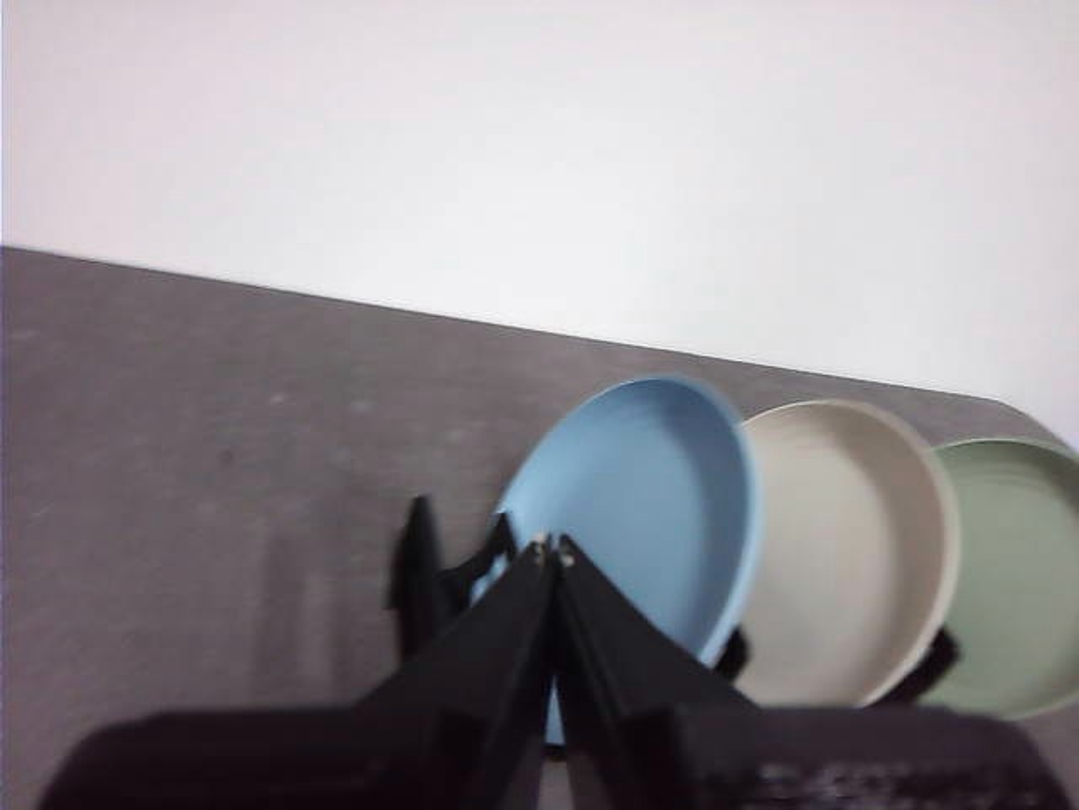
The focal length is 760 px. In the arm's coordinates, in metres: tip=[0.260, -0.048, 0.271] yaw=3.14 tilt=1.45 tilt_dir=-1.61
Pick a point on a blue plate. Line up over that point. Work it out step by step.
Blue plate: pixel (649, 490)
Going straight down, the gripper lands: below the picture
Error right in the picture ≈ 0.101 m
Error up in the picture ≈ 0.260 m
Picture right, in the arm's axes = (cos(yaw), sin(yaw)) = (cos(3.14), sin(3.14)) = (-1.000, 0.002)
Picture up, in the arm's axes = (-sin(yaw), cos(yaw)) = (-0.002, -1.000)
Move = error right × picture right + error up × picture up = 0.101 × (-1.000, 0.002) + 0.260 × (-0.002, -1.000) = (-0.102, -0.260) m
Goal = tip + move = (0.260, -0.048) + (-0.102, -0.260) = (0.158, -0.308) m
Distance to move = √((-0.102)² + (-0.260)²) = 0.279 m
Lined up before moving (within 0.02 m)? 0.279 ≥ 0.02, so no
